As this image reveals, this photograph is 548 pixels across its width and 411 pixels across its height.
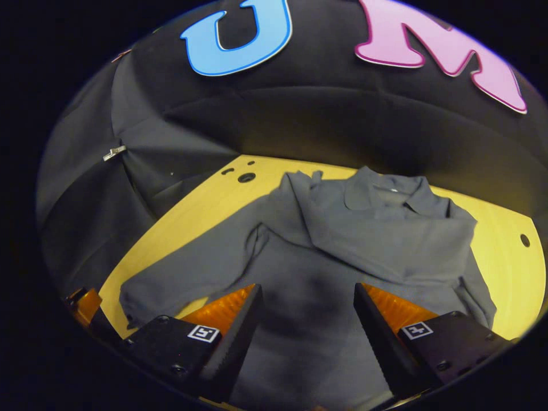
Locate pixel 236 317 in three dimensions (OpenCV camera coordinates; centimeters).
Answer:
(-2.6, 7.7, 9.2)

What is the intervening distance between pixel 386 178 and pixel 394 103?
226mm

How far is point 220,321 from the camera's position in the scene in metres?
0.085

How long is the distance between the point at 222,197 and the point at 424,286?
49.3 centimetres

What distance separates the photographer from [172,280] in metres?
0.272

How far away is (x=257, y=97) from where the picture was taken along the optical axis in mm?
362

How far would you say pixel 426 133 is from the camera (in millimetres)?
241

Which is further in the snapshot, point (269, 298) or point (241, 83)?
point (241, 83)

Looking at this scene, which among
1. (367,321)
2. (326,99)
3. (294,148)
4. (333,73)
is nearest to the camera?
(367,321)

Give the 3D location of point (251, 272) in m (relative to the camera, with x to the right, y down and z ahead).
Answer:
(-0.040, 0.123, 0.281)

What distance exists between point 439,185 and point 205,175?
798 millimetres

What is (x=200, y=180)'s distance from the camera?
0.698 m

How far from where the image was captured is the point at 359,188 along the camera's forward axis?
0.389 meters

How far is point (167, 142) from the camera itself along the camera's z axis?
579mm

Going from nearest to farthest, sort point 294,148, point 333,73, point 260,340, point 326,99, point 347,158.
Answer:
1. point 260,340
2. point 333,73
3. point 326,99
4. point 347,158
5. point 294,148

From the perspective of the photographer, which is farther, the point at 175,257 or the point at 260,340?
the point at 175,257

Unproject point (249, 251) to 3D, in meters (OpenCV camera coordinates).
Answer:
(-0.041, 0.084, 0.288)

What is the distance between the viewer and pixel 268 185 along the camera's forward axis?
18.70 inches

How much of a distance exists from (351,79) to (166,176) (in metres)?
0.744

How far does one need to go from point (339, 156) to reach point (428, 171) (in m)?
0.240

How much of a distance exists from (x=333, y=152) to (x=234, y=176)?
0.304 m

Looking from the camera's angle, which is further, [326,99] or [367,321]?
[326,99]

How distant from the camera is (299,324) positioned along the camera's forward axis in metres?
0.196
